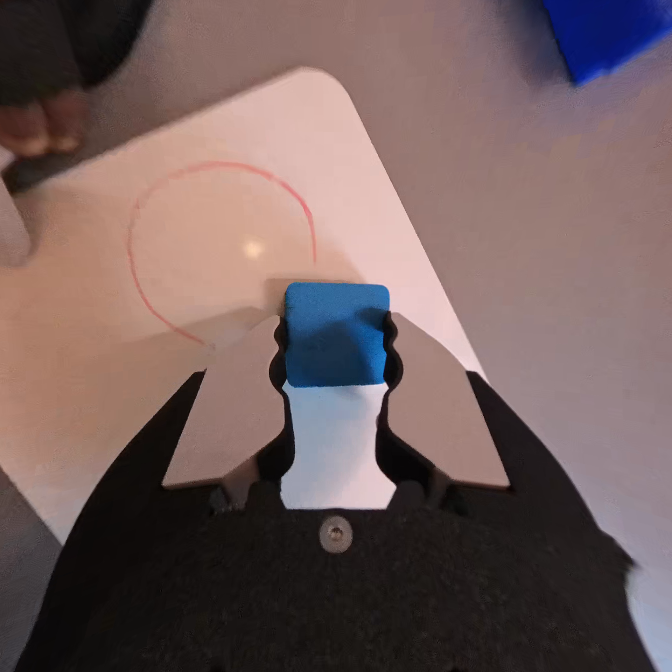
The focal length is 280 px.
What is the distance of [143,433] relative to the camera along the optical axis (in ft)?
0.24

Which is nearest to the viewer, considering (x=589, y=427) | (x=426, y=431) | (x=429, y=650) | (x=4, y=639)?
(x=429, y=650)

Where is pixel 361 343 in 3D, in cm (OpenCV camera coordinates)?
(1.2, 0.3, 13.4)

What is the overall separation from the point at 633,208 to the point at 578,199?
47 millimetres

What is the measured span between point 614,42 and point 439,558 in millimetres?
245

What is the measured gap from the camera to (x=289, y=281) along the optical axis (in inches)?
5.91

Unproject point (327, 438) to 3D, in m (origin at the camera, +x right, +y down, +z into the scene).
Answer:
(-0.005, 0.057, 0.157)

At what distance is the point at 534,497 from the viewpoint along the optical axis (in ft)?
0.19

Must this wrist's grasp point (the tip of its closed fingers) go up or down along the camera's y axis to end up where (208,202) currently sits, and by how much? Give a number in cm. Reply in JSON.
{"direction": "up", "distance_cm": 5.9}

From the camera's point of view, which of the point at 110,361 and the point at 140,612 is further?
the point at 110,361

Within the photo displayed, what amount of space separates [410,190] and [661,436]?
0.25m

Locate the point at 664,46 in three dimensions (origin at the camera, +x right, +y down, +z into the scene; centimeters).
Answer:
(22.4, -19.7, 19.2)

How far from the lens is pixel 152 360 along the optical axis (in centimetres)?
13.9

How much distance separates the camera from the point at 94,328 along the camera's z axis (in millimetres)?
133

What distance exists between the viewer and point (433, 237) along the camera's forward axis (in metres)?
0.17

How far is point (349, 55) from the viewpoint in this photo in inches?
5.96

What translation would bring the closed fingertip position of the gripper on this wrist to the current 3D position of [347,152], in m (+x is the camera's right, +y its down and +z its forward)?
(0.007, -0.091, 0.009)

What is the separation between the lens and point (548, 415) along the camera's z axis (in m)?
0.19

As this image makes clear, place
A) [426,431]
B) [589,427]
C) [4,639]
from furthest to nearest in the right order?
1. [589,427]
2. [4,639]
3. [426,431]

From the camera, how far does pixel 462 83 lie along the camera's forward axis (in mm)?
165

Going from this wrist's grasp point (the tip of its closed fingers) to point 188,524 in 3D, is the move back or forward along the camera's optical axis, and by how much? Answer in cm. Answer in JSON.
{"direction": "back", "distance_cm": 9.0}

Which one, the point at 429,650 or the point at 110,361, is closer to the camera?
the point at 429,650

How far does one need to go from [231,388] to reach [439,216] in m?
0.15

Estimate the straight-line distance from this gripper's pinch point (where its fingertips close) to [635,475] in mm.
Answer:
248

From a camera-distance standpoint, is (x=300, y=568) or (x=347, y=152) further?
(x=347, y=152)

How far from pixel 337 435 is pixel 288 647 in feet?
0.40

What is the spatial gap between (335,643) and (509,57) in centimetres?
26.9
